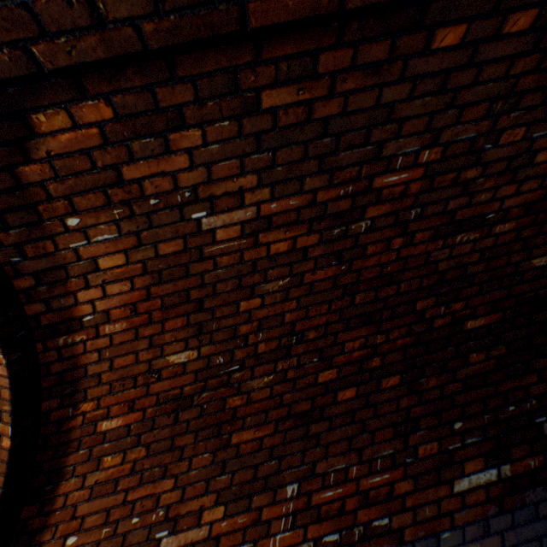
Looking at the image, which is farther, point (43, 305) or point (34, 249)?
point (43, 305)

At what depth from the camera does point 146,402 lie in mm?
1963

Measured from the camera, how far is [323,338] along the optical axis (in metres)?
2.02

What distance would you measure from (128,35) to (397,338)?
223 cm

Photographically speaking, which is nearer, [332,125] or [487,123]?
[332,125]

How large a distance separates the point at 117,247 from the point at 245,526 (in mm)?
2007

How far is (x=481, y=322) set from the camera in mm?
2113

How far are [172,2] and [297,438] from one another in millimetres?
2387

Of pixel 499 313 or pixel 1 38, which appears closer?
pixel 1 38

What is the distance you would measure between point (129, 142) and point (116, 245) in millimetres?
593

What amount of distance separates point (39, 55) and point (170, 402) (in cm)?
197

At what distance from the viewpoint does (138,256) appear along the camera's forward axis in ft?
5.33

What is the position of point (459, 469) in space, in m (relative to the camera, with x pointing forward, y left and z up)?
(1.92, -1.30, -1.37)

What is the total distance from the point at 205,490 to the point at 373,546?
1.17 m

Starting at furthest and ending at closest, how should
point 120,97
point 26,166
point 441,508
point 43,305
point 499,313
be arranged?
point 499,313 > point 441,508 > point 43,305 > point 26,166 > point 120,97

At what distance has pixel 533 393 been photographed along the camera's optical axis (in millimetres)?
2053

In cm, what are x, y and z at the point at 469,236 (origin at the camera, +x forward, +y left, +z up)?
(196, -140, 27)

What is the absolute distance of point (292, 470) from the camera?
194cm

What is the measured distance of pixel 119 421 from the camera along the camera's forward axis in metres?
1.96

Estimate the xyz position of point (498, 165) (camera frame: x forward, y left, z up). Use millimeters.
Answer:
(1744, -1436, 689)

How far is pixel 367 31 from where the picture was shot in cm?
113

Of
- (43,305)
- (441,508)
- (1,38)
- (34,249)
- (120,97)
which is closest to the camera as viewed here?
(1,38)

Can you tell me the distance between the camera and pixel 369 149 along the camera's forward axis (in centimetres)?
152
